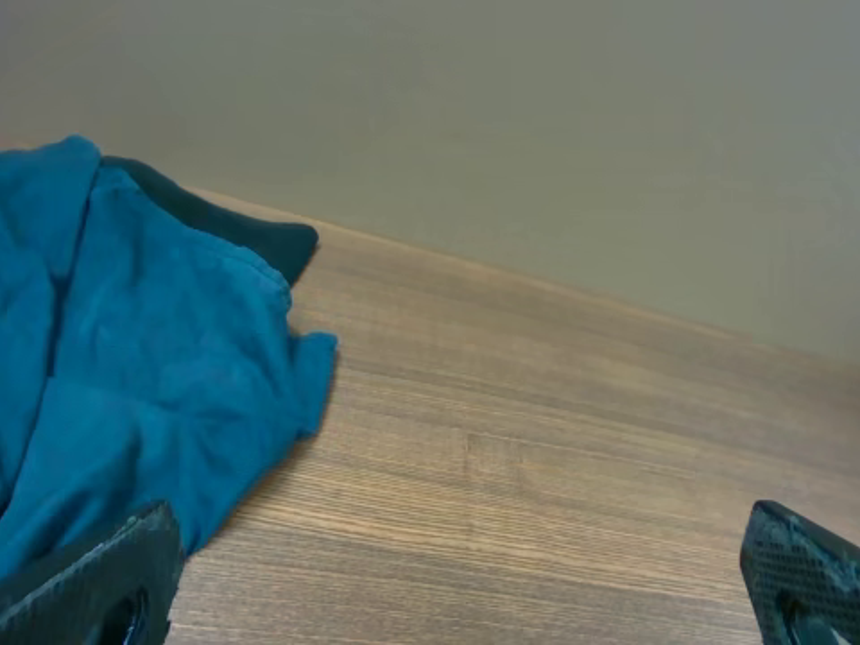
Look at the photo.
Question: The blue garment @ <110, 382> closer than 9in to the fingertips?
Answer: no

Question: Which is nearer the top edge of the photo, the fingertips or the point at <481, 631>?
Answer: the fingertips

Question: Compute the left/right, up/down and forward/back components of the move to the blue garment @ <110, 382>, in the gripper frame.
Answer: 7.5in to the left; 3.7in down; 7.6in forward

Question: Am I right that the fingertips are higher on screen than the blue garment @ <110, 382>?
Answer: no

